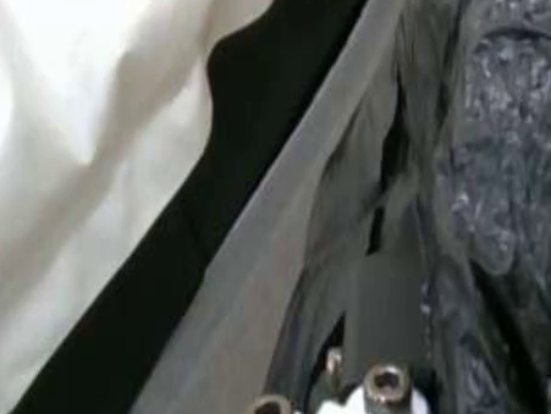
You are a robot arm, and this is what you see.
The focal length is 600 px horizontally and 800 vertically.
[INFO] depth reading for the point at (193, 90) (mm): 382
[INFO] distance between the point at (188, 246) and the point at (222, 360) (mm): 73
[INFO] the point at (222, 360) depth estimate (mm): 482
